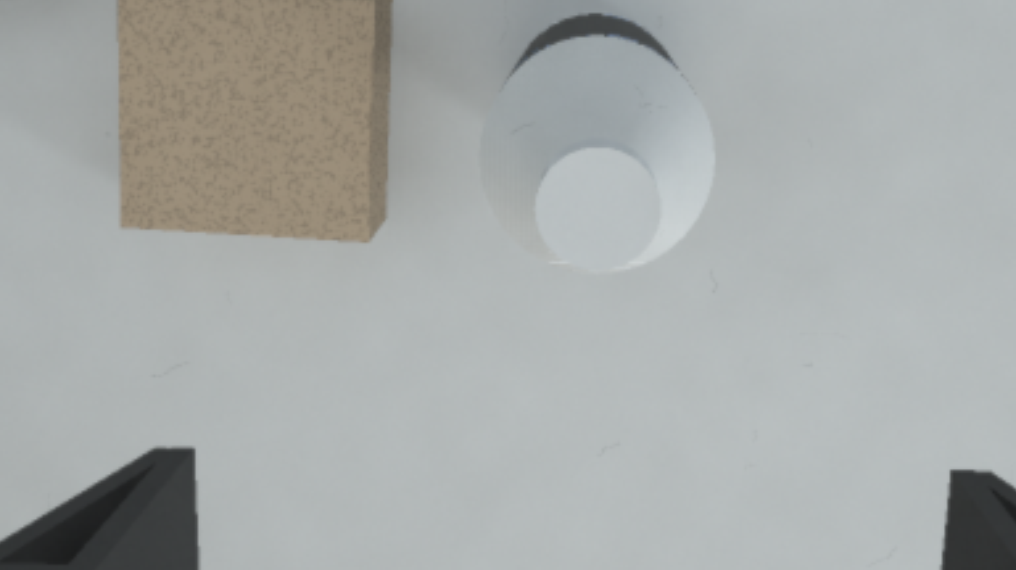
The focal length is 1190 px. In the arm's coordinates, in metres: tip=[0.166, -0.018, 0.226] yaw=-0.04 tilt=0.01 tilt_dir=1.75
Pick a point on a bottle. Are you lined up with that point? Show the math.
Bottle: pixel (597, 178)
Where the gripper would land: (583, 182)
Error right in the picture ≈ 0.003 m
Error up in the picture ≈ 0.001 m
Picture right, in the arm's axes = (cos(yaw), sin(yaw)) = (cos(-0.04), sin(-0.04)) = (0.999, -0.040)
Picture up, in the arm's axes = (-sin(yaw), cos(yaw)) = (0.040, 0.999)
Move = error right × picture right + error up × picture up = 0.003 × (0.999, -0.040) + 0.001 × (0.040, 0.999) = (0.003, 0.001) m
Goal = tip + move = (0.166, -0.018) + (0.003, 0.001) = (0.169, -0.017) m
Distance to move = √(0.003² + 0.001²) = 0.003 m
Lined up (within 0.02 m)? 0.003 < 0.02, so yes
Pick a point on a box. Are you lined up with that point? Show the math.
Box: pixel (254, 109)
Where the gripper would land: (583, 182)
Error right in the picture ≈ -0.127 m
Error up in the picture ≈ -0.010 m (measured parallel to the ground, though from here the point appears above the landing spot)
Picture right, in the arm's axes = (cos(yaw), sin(yaw)) = (cos(-0.04), sin(-0.04)) = (0.999, -0.040)
Picture up, in the arm's axes = (-sin(yaw), cos(yaw)) = (0.040, 0.999)
Move = error right × picture right + error up × picture up = -0.127 × (0.999, -0.040) + (-0.010) × (0.040, 0.999) = (-0.127, -0.005) m
Goal = tip + move = (0.166, -0.018) + (-0.127, -0.005) = (0.039, -0.023) m
Distance to move = √((-0.127)² + (-0.005)²) = 0.127 m
Lined up (within 0.02 m)? 0.127 ≥ 0.02, so no
